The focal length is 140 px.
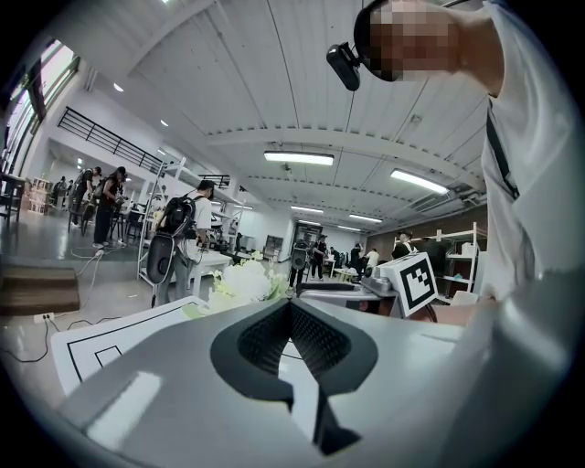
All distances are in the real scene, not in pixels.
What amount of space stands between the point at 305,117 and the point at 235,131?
4.403 ft

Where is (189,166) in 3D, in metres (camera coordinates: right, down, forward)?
(-6.126, -3.995, 6.866)

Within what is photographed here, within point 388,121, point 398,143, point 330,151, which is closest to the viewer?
point 388,121

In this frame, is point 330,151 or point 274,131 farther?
point 330,151

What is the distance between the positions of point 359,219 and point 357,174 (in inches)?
83.11

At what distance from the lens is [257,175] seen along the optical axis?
3916 millimetres

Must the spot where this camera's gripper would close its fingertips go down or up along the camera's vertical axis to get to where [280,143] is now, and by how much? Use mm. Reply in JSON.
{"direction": "up", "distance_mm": 1532}

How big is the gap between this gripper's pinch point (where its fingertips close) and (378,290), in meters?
0.110

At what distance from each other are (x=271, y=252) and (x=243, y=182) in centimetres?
246.2

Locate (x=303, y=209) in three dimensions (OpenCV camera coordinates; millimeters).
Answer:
(462, -766, 4638)

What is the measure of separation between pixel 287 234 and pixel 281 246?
0.439m

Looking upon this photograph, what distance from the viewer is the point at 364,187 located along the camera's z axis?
10.993ft

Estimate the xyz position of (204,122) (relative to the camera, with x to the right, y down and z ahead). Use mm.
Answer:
(-1569, -2018, 1878)

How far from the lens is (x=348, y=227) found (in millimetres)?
4611

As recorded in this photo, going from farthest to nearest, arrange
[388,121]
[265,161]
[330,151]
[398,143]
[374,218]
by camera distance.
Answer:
[374,218] > [265,161] > [330,151] > [398,143] > [388,121]

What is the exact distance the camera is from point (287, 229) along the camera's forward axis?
4.555 m

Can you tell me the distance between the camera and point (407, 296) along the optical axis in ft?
0.408

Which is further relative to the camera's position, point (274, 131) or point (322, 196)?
point (322, 196)

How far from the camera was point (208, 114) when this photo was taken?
171.3 centimetres

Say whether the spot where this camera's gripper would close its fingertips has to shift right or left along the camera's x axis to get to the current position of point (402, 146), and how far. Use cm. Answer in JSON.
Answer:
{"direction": "right", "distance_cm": 174.5}

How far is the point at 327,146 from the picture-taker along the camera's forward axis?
2215 millimetres

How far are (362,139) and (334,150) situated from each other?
0.622 metres

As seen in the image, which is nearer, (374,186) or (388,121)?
(388,121)

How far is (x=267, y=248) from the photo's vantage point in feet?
15.331

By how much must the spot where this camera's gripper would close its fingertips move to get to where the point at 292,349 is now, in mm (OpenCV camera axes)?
(-2, 368, 297)

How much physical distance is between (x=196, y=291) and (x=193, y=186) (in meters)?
2.100

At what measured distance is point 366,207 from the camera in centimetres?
440.5
